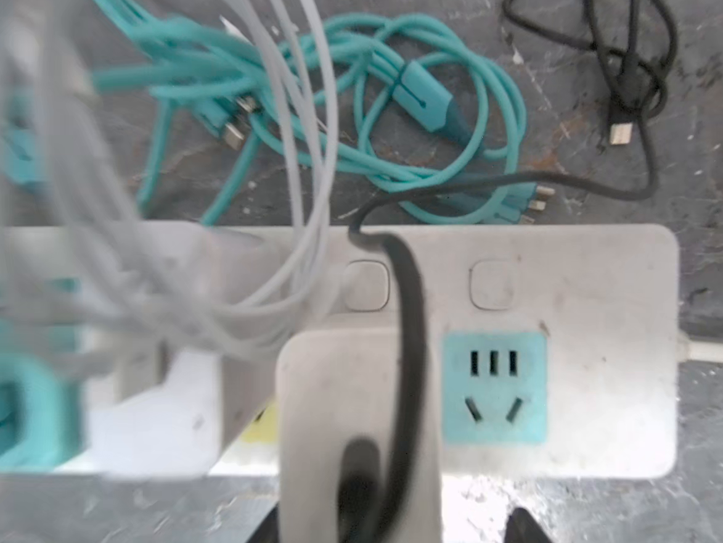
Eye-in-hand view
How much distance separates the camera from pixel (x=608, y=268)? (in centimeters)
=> 12.6cm
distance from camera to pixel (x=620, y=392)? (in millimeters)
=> 125mm
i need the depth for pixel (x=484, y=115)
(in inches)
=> 6.0in
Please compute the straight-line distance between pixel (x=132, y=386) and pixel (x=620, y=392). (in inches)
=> 5.3in
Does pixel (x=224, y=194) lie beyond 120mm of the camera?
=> yes
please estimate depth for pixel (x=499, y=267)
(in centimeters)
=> 13.0cm
